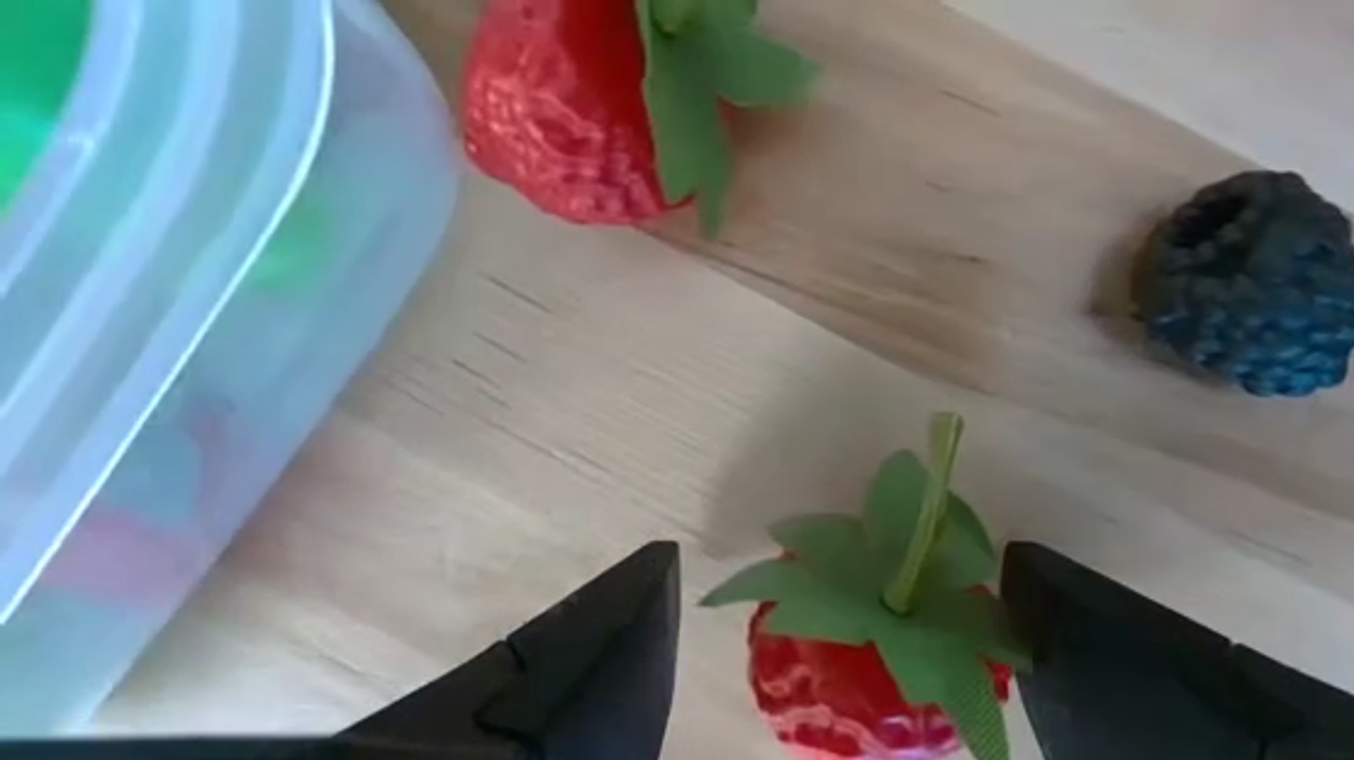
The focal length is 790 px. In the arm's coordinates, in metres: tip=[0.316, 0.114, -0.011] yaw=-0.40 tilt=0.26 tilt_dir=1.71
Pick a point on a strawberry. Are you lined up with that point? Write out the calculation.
Strawberry: at (870, 639)
Spot straight below the gripper: (858, 583)
Offset right in the picture ≈ 0.003 m
Offset up in the picture ≈ -0.002 m
Picture right, in the arm's axes = (cos(yaw), sin(yaw)) = (cos(-0.40), sin(-0.40)) = (0.921, -0.389)
Picture up, in the arm's axes = (-sin(yaw), cos(yaw)) = (0.389, 0.921)
Move = offset right * picture right + offset up * picture up = 0.003 * (0.921, -0.389) + (-0.002) * (0.389, 0.921) = (0.002, -0.003) m
Goal = tip + move = (0.316, 0.114) + (0.002, -0.003) = (0.318, 0.111) m
Length of the move = sqrt(0.002^2 + (-0.003)^2) = 0.004 m
Lined up (within 0.02 m)? 0.004 < 0.02, so yes
